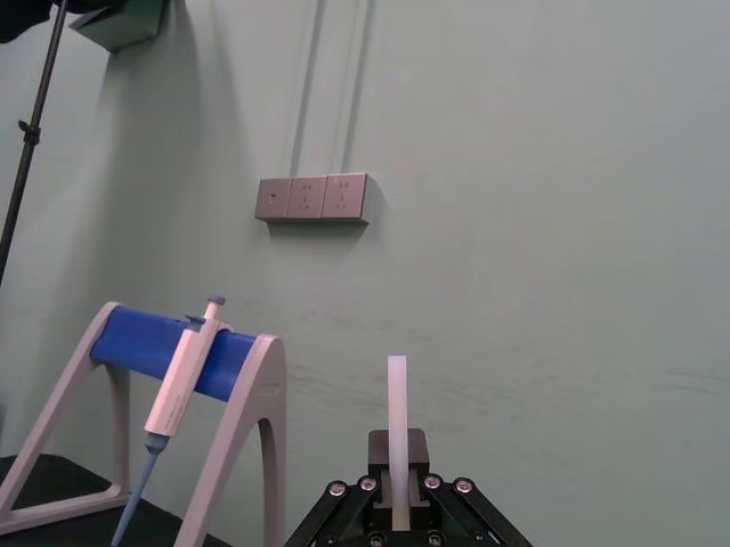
In camera coordinates, the point at (37, 233) has a depth of 1.50 m.
The range from the camera to the point at (705, 270) is 0.59 m.
Comparing the point at (350, 65) and the point at (34, 318), the more distant object is the point at (34, 318).
Seen from the camera, the point at (89, 317) lies at a depth of 1.27 m.
The point at (111, 296) is at a depth of 1.23 m.
Taking depth into account, the point at (37, 233) and the point at (34, 318) are 0.30 m apart.
The z-distance from the camera to the point at (168, 389) is 0.43 m.
